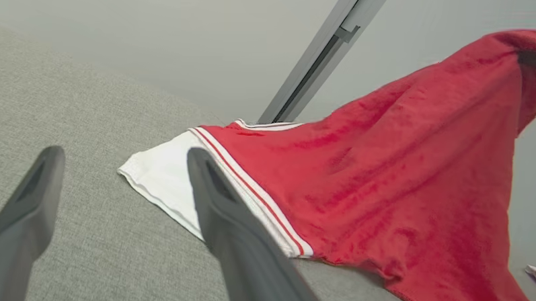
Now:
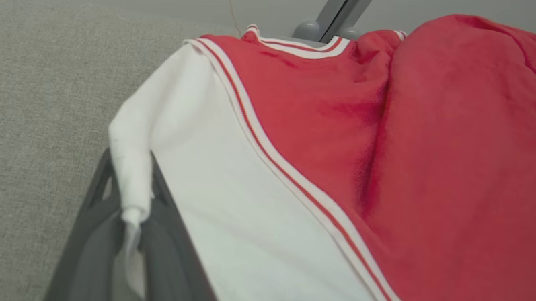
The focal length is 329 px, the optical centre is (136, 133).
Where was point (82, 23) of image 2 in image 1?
[91, 68]
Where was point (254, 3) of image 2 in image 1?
[215, 98]
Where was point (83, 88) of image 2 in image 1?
[86, 97]
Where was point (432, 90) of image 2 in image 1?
[294, 143]
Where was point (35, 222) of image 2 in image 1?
[47, 145]
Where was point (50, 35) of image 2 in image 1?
[70, 68]
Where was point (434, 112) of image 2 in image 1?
[292, 153]
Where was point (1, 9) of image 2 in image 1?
[40, 47]
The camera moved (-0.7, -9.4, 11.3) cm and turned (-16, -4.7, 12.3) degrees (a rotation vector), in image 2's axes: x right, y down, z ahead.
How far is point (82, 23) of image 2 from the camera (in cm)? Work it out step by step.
In image 1: (91, 68)
Lens distortion: small
Corrected for the turn = (91, 68) rotated by (16, 4.7, -12.3) degrees = (91, -24)
Disparity in y = -24 - 23 = -47 px
Pixels from centre = -24 - 133 = -157 px
Depth = (focal length * move down - pixels from centre * move ahead) / disparity = (329 * (-9.4) - (-157) * 11.3) / (-47) = (-3092.6 - (-1774.1)) / (-47) = -1318.5 / (-47) = 28.1 cm
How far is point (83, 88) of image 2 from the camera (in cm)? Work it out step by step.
In image 1: (86, 97)
Lens distortion: small
Corrected for the turn = (86, 97) rotated by (16, 4.7, -12.3) degrees = (94, 10)
Disparity in y = 10 - 88 = -78 px
Pixels from centre = 10 - 133 = -123 px
Depth = (focal length * move down - pixels from centre * move ahead) / disparity = (329 * (-9.4) - (-123) * 11.3) / (-78) = (-3092.6 - (-1389.9)) / (-78) = -1702.7 / (-78) = 21.8 cm
